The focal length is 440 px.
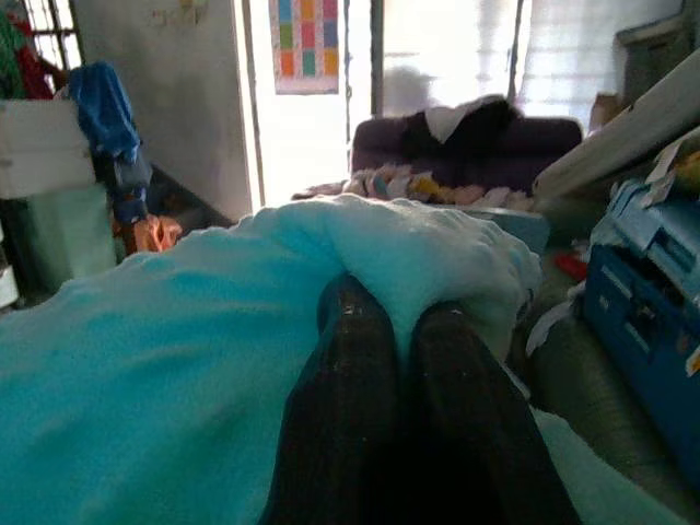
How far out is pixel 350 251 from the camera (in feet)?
0.324

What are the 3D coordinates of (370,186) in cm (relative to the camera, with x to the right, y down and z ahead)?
(7.4, -29.4, 184.1)

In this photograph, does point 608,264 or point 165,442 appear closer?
point 165,442

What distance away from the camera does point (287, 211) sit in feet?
0.396

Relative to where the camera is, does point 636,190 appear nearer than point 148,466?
No

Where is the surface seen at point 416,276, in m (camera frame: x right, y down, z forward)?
(0.012, 0.003, 0.082)

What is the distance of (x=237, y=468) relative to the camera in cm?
8.0

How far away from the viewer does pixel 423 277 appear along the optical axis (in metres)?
0.081

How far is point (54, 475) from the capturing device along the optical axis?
0.076m

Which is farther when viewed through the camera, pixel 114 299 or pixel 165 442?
pixel 114 299

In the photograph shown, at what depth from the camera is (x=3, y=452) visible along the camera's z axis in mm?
78

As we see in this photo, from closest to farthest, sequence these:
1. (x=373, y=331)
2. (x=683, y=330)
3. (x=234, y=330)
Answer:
(x=373, y=331) < (x=234, y=330) < (x=683, y=330)

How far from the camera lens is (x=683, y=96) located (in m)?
1.081

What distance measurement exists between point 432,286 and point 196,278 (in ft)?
0.196

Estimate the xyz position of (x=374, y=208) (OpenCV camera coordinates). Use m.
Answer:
(0.005, -0.012, 0.107)

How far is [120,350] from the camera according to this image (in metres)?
0.092

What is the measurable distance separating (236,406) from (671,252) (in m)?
0.752

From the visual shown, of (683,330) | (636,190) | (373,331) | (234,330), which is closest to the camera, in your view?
(373,331)

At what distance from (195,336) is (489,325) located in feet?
0.213

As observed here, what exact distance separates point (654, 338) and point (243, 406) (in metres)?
0.725

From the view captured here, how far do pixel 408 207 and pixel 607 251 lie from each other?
2.968ft

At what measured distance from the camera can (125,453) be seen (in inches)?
3.06

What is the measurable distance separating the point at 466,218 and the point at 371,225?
0.039m
